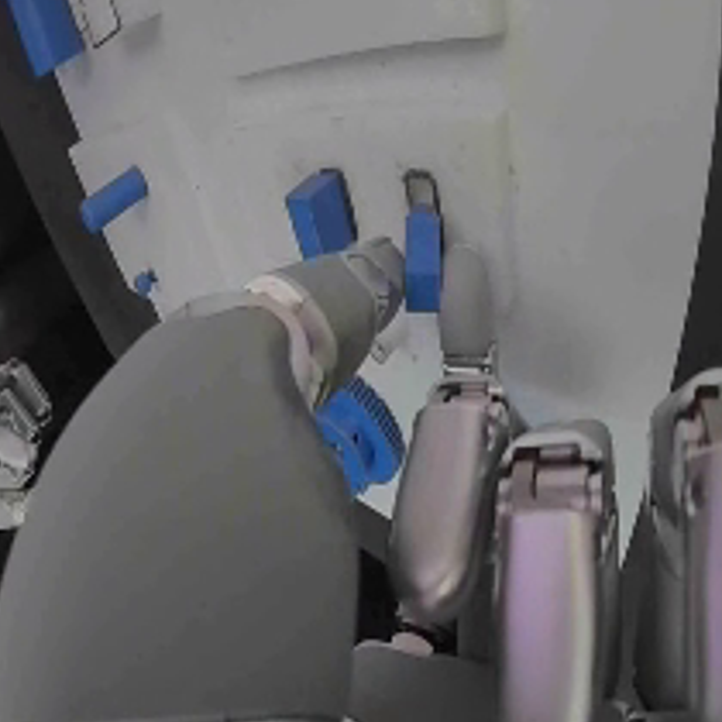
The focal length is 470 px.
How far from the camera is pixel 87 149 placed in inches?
10.80

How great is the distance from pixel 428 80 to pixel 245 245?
13.4 cm

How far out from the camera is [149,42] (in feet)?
0.628

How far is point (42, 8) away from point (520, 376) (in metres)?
0.287

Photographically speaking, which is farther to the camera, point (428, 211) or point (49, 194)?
point (49, 194)

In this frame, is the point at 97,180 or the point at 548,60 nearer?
the point at 548,60

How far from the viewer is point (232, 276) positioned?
0.256 m

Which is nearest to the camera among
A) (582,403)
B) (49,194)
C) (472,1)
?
(472,1)

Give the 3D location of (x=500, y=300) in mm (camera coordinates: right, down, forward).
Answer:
(42, -15, 138)

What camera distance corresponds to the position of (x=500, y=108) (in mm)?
111

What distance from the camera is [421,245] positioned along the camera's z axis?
5.02 inches

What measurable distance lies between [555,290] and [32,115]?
46.4cm

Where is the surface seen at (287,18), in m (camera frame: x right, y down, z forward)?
(-0.023, -0.085, 0.129)

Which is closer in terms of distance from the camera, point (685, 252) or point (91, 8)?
point (685, 252)

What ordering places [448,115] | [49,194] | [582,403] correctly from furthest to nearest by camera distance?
[49,194]
[582,403]
[448,115]

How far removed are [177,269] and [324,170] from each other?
16.0 centimetres

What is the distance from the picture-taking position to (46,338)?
3.074 feet

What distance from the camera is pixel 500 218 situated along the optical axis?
0.123m

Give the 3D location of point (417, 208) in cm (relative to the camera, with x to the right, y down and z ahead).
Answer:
(1.6, -3.6, 13.4)

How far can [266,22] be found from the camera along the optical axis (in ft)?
0.442

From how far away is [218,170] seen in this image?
0.210 m

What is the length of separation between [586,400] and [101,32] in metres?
0.234

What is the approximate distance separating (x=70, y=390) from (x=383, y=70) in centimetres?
114.2
